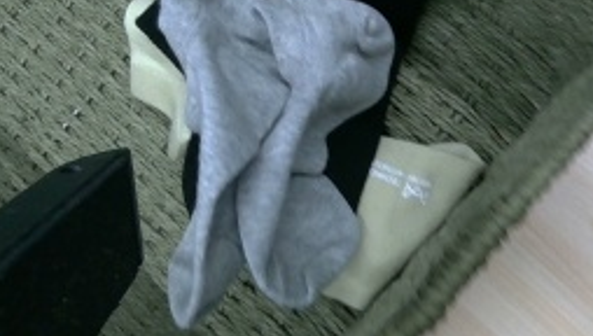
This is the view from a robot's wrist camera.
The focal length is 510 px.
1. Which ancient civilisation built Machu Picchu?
Machu Picchu was built by the Inca, in what is now Peru.
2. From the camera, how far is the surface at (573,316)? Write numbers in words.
Twenty-two centimetres
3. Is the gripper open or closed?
Can't tell, only one black part shows
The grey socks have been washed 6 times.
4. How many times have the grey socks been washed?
The grey socks have been washed 6 times.
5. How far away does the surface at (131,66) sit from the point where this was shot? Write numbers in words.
Twenty-six centimetres
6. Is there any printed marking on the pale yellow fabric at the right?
Yes, a white one
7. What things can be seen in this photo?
Socks, a woven container, a pale wood-like surface, a black gripper part
